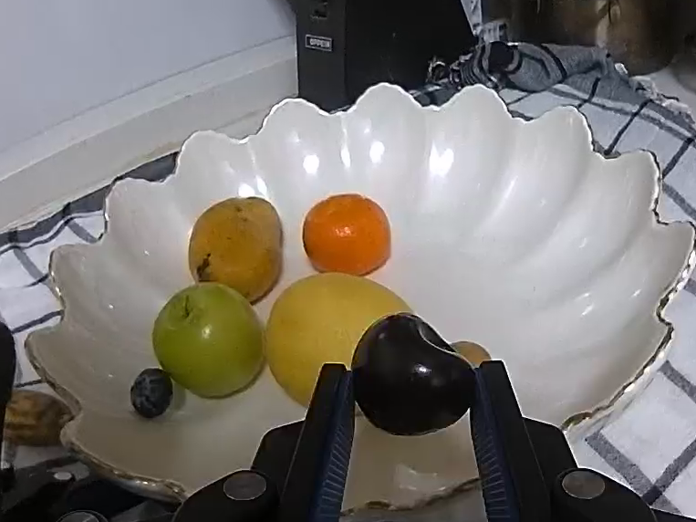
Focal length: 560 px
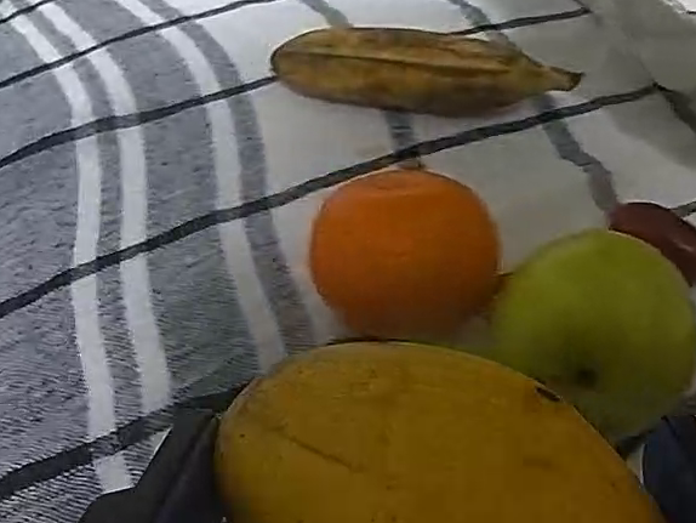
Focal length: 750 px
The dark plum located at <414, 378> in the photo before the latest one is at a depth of 11.5 cm.
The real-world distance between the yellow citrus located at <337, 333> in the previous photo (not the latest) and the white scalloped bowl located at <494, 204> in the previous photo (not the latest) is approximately 15.1 cm.
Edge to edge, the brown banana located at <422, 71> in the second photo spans 2.8 cm.
